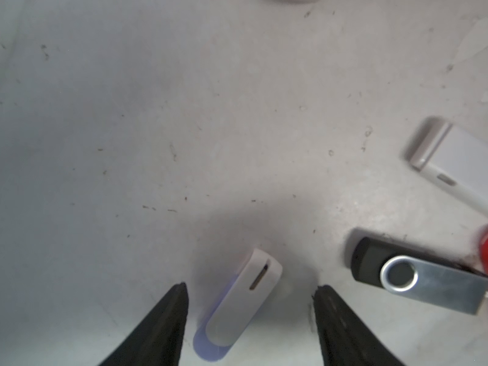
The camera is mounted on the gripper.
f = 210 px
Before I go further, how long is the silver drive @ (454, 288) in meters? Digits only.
0.045
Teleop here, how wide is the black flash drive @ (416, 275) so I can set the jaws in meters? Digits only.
0.019
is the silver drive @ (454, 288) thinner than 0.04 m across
Yes.
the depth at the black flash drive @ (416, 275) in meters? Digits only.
0.086
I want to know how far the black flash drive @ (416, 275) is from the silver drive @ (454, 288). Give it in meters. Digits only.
0.017
